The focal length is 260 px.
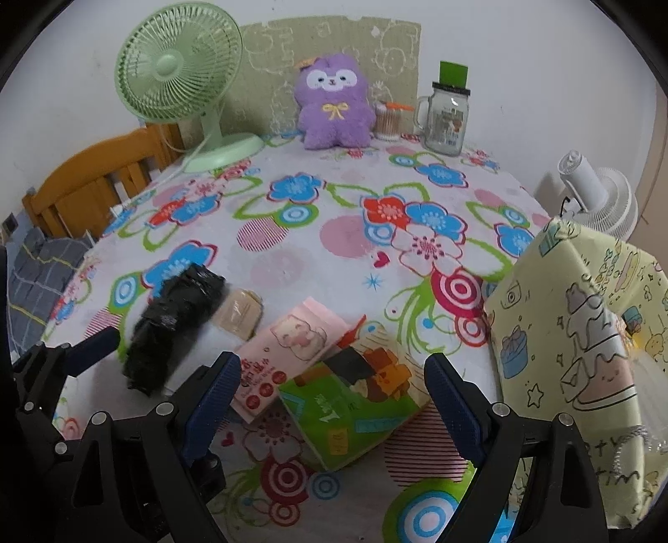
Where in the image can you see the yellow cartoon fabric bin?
[585,343]

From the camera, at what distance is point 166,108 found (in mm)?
260

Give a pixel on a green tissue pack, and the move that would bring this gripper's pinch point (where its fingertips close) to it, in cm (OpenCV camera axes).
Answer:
(359, 393), offset (1.3, 1.7, -0.7)

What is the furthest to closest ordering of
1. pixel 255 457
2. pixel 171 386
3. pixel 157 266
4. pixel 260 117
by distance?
pixel 260 117
pixel 157 266
pixel 171 386
pixel 255 457

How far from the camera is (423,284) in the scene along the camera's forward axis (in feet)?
0.661

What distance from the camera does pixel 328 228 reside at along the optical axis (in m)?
0.252

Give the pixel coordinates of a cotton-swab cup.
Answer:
(386, 119)

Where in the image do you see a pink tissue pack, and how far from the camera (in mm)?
(292, 351), 154 mm

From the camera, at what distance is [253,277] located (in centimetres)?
21.1

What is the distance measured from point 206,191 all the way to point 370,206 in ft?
0.784

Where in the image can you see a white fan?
(597, 201)

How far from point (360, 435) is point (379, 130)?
20.18 inches

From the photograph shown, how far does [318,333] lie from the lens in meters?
0.167

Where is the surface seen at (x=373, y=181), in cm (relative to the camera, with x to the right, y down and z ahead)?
(5.4, -13.8, 31.9)

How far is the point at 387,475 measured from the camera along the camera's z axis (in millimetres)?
112

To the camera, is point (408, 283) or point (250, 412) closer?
point (250, 412)

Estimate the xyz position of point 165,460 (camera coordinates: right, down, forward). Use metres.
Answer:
(-0.045, 0.046, 0.046)

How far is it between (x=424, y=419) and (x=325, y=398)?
6.4 centimetres

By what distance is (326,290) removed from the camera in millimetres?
200

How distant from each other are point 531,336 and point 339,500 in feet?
0.452

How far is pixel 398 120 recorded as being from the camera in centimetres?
41.4

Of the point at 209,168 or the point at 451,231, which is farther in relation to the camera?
the point at 209,168
